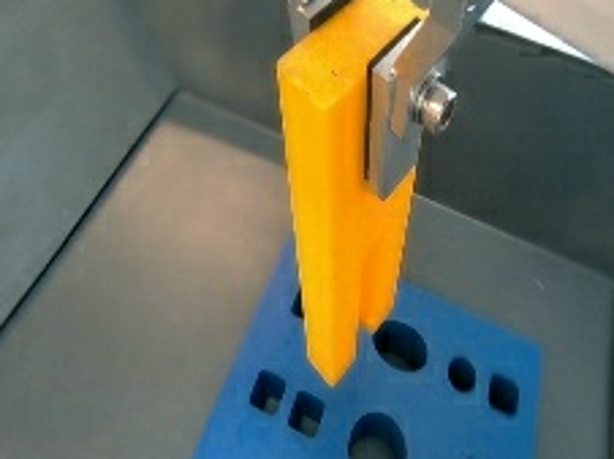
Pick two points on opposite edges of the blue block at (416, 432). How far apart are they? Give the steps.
Actual size ≈ 23.7 cm
Edge pixels: (215, 412), (534, 444)
Size in pixels = √((534 - 215)² + (444 - 412)²) = 321 px
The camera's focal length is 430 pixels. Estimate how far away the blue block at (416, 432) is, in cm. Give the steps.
Depth = focal length · actual size / size in pixels = 430 · 23.7 / 321 = 31.7 cm
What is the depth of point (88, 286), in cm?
41.5
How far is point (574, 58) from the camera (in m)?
0.349
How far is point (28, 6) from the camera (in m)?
0.420
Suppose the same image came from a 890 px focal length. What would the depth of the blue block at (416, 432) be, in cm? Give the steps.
Depth = focal length · actual size / size in pixels = 890 · 23.7 / 321 = 65.7 cm
